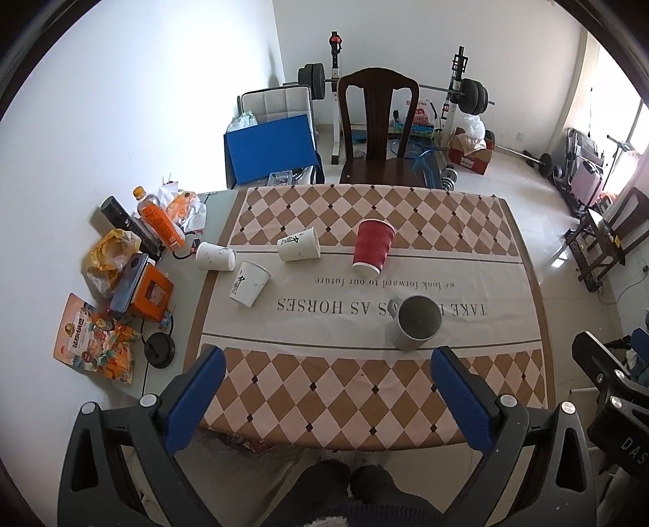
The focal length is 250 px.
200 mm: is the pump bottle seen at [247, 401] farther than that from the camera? I don't see the pump bottle anywhere in the frame.
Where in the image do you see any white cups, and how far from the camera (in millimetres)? [298, 249], 552 mm
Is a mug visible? Yes.
